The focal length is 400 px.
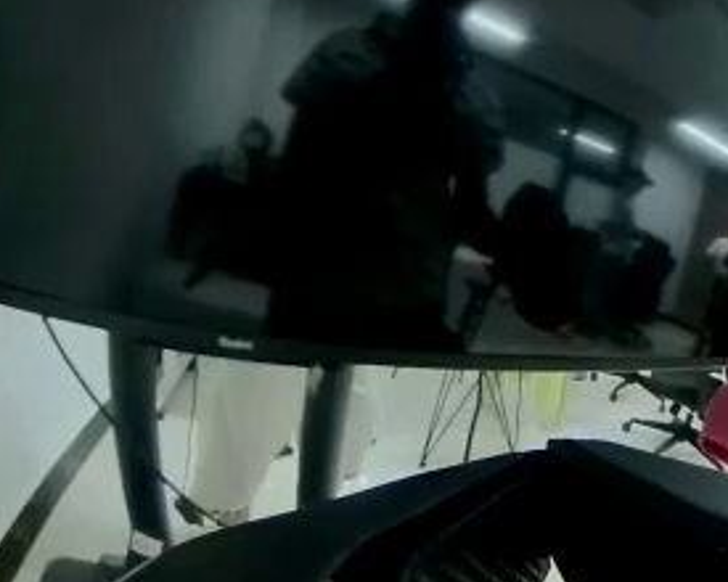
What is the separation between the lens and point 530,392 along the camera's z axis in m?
2.005

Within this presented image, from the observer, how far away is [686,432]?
161.1cm

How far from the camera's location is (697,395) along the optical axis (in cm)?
145.5

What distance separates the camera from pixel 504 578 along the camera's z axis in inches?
3.50

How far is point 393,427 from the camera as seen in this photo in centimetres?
189.2
